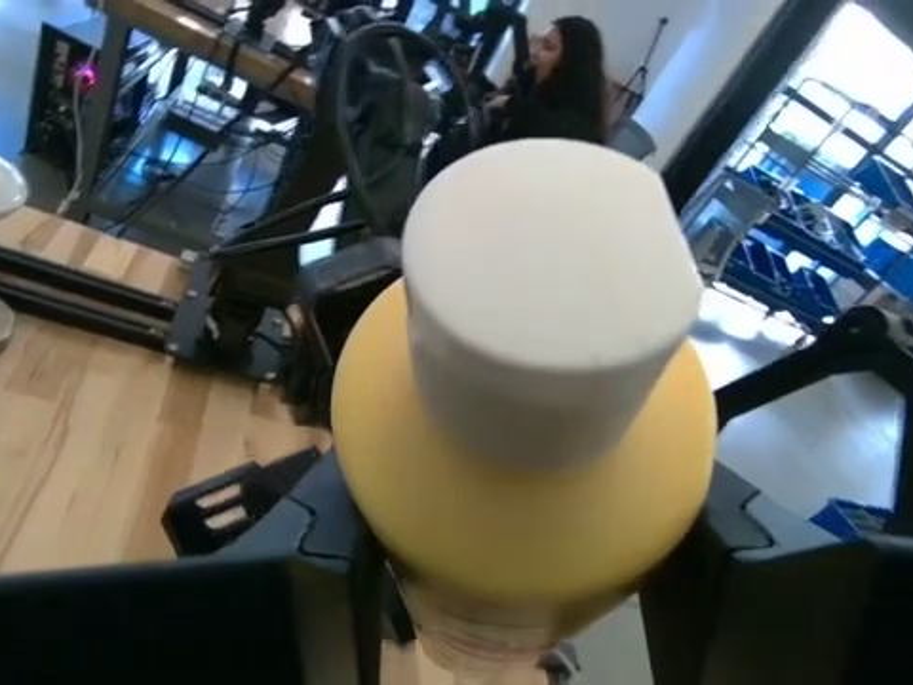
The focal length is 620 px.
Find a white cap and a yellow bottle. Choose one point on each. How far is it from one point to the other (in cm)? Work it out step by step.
White cap: at (554, 278), depth ≈ 5.3 cm
Yellow bottle: at (524, 411), depth ≈ 5.4 cm
Difference across the image ≈ 1.2 cm
Depth difference = 5.4 - 5.3 = 0.1 cm
Straight-line distance = √(difference across the image² + depth difference²) = √(1.2² + 0.1²) = 1.2 cm
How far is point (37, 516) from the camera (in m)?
0.482
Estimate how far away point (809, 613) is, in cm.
4.7
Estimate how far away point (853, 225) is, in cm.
445.9
